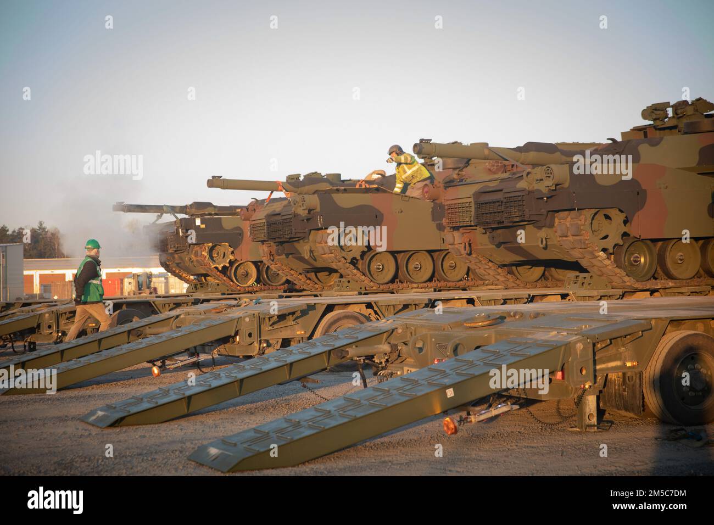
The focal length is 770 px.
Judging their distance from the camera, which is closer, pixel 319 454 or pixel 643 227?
pixel 319 454

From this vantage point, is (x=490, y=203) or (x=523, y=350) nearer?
(x=523, y=350)

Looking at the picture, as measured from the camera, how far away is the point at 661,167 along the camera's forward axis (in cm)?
1400

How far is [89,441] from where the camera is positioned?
7.25 metres

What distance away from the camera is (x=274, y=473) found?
5.58 meters

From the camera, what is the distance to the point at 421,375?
654cm

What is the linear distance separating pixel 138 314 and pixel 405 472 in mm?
12183

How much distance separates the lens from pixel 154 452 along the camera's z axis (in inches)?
264

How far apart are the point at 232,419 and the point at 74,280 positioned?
19.0ft

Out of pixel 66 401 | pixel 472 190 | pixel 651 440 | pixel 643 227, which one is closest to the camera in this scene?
pixel 651 440

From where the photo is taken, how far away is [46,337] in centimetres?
1557

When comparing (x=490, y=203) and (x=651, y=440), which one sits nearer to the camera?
(x=651, y=440)

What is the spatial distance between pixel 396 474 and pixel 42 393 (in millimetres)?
6458

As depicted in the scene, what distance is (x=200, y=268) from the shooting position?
25.2 m

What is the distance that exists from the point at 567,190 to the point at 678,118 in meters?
5.04

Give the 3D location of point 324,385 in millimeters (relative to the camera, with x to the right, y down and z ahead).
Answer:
(-453, 1737, 10891)

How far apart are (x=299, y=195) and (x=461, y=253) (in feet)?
13.5

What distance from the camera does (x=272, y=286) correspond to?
22.9 meters

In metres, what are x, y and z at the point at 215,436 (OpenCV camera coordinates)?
(-1.36, 1.67, 7.39)

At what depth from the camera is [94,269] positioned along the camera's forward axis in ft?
42.3

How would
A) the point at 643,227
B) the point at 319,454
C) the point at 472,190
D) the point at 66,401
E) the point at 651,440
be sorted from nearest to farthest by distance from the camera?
the point at 319,454, the point at 651,440, the point at 66,401, the point at 643,227, the point at 472,190

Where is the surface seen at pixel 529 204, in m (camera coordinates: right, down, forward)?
(3.17, -1.07, 14.19)

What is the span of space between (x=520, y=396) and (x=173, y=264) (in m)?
22.0
